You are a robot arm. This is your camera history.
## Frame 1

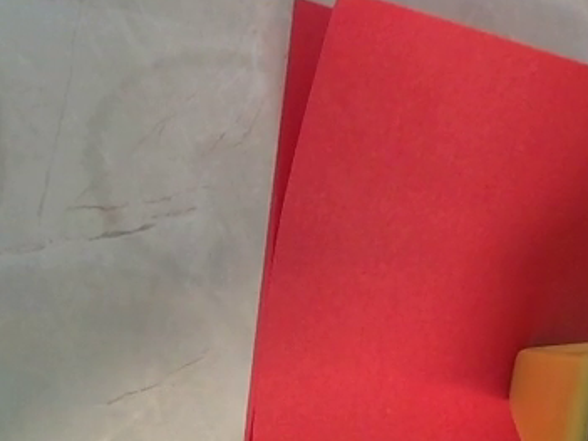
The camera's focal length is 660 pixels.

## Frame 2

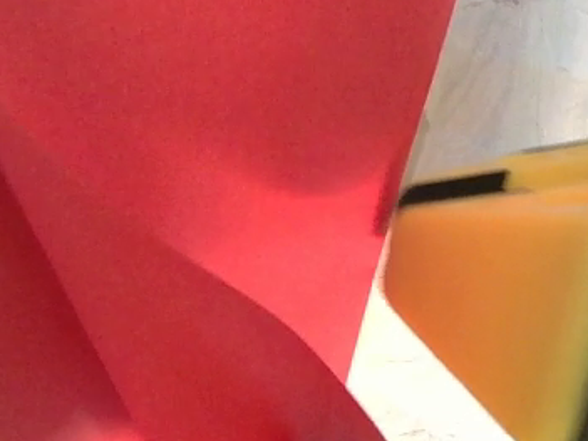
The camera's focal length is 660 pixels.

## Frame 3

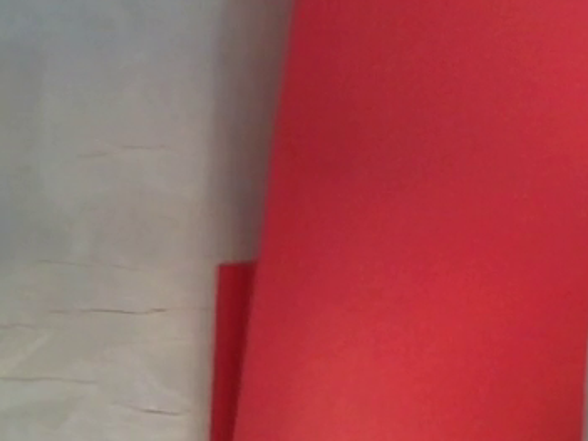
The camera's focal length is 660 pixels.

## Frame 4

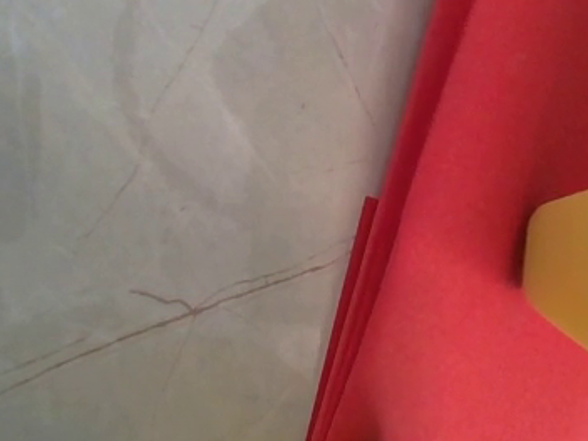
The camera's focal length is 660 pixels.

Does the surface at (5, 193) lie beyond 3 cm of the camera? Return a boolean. True
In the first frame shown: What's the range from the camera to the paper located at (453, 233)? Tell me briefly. Depth: 14.3 cm.
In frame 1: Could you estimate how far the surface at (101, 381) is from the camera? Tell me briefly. 11.1 cm.
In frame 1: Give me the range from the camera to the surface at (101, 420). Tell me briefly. Depth: 11.2 cm.
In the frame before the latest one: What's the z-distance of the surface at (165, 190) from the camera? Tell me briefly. The camera is 14.1 cm from the surface at (165, 190).
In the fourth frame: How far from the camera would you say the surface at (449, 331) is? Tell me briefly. The depth is 9.6 cm.
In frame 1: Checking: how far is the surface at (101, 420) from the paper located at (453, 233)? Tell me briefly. Looks like 7.9 cm.
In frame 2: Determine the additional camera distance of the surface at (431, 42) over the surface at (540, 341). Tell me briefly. Just about 4.7 cm.
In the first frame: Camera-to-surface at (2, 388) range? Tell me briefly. 10.5 cm or so.
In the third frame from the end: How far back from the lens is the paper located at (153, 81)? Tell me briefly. Maybe 8.6 cm.
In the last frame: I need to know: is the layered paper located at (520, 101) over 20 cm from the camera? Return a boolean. False
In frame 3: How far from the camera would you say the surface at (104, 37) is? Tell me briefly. Roughly 13.2 cm from the viewpoint.
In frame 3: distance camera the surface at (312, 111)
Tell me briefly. Roughly 14.9 cm.
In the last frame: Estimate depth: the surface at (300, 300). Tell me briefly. 8.6 cm, roughly.
